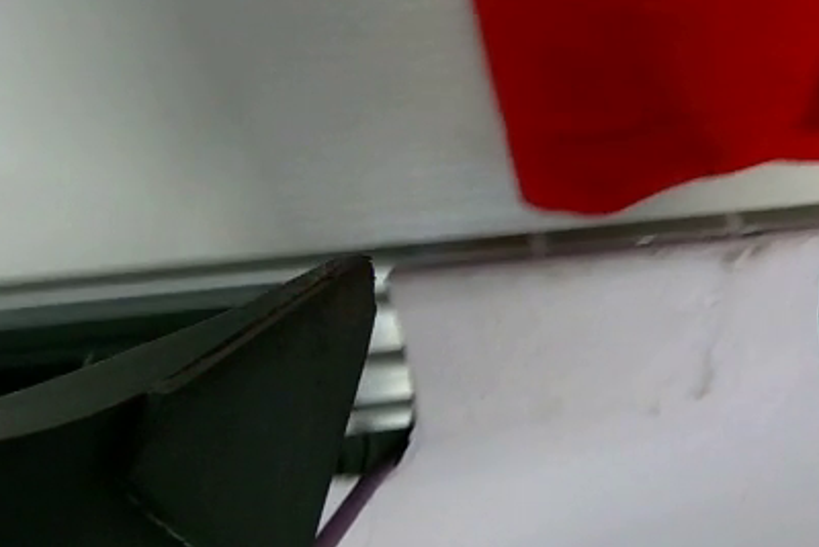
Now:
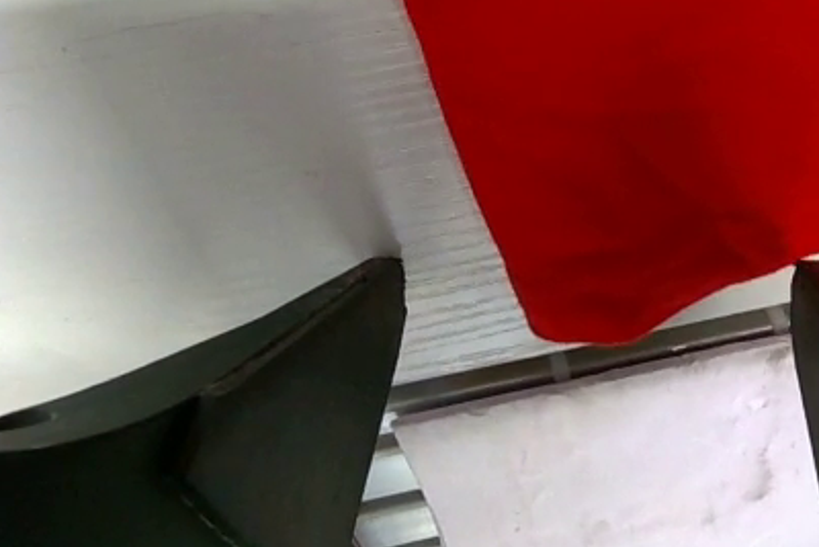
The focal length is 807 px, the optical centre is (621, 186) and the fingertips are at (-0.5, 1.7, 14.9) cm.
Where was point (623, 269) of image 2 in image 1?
[606, 155]
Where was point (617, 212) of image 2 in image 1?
[607, 102]
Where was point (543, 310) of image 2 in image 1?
[535, 180]
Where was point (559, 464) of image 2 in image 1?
[527, 338]
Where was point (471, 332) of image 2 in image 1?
[467, 201]
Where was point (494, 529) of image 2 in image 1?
[463, 395]
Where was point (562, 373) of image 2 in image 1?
[539, 251]
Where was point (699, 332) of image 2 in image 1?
[664, 227]
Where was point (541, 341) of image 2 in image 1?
[528, 213]
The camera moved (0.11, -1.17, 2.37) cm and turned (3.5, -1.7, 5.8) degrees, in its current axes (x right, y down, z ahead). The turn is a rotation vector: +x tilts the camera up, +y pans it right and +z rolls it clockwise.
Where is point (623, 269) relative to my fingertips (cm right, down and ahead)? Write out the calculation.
Match in image 1: (606, 155)
Lens distortion: small
Corrected for the turn = (606, 155) rotated by (-3.5, 1.7, -5.8) degrees = (629, 205)
Shift in y = 205 − 269 = -64 px
Pixels from centre = 205 − 186 = 19 px
Depth = (focal length × move down − pixels from centre × move ahead) ÷ shift = (807 × (-1.17) − 19 × 2.37) ÷ (-64) = (-944.19 − 45.03) ÷ (-64) = -989.22 ÷ (-64) = 15.5 cm
Right of the camera = (x − centre x) × depth ÷ focal length = (623 − 621) × 15.5 ÷ 807 = 0.0 cm
Down from the camera = (y − centre y) × depth ÷ focal length = (269 − 186) × 15.5 ÷ 807 = 1.6 cm
From the fingertips = (right, down, depth) − fingertips = (0.0, 1.6, 15.5) − (-0.5, 1.7, 14.9) = (0.5, -0.1, 0.6) cm
Between the fingers? yes
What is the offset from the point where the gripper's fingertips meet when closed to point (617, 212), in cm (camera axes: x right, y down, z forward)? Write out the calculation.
Match in image 1: (607, 102)
Lens distortion: small
Corrected for the turn = (607, 102) rotated by (-3.5, 1.7, -5.8) degrees = (625, 152)
Shift in y = 152 − 212 = -60 px
Pixels from centre = 152 − 186 = -34 px
Depth = (focal length × move down − pixels from centre × move ahead) ÷ shift = (807 × (-1.17) − (-34) × 2.37) ÷ (-60) = (-944.19 − (-80.58)) ÷ (-60) = -863.61 ÷ (-60) = 14.4 cm
Right of the camera = (x − centre x) × depth ÷ focal length = (617 − 621) × 14.4 ÷ 807 = -0.1 cm
Down from the camera = (y − centre y) × depth ÷ focal length = (212 − 186) × 14.4 ÷ 807 = 0.5 cm
From the fingertips = (right, down, depth) − fingertips = (-0.1, 0.5, 14.4) − (-0.5, 1.7, 14.9) = (0.4, -1.2, -0.5) cm
Between the fingers? maybe
